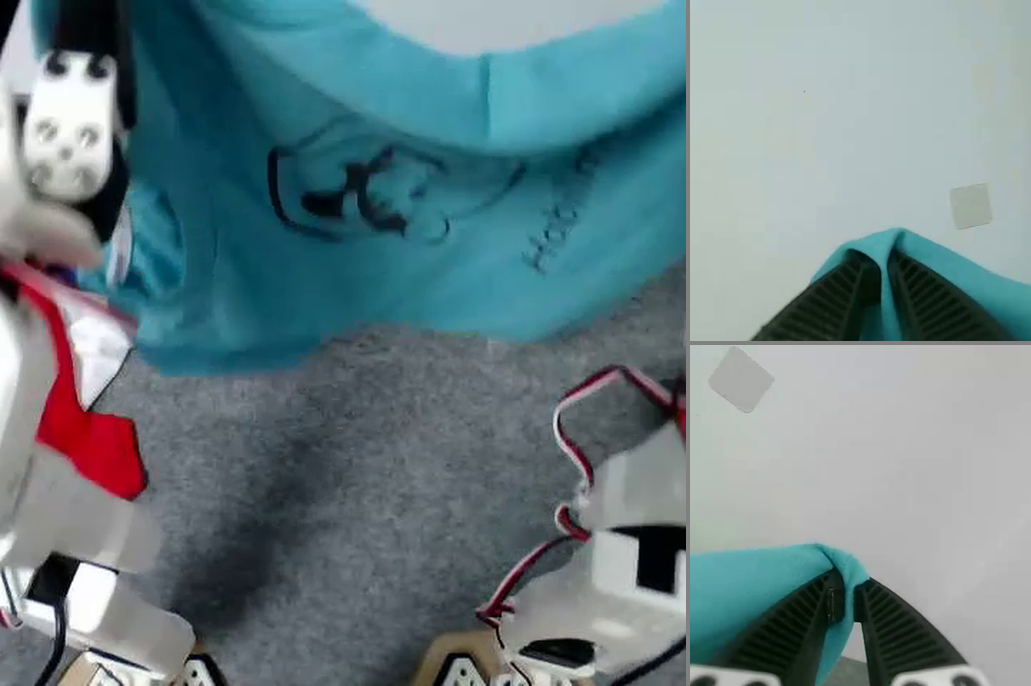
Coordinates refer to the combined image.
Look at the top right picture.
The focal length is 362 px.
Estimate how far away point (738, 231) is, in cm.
40.0
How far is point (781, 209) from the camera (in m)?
0.410
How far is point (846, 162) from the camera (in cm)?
42.6
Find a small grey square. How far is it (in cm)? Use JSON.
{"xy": [971, 205], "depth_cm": 46.5}
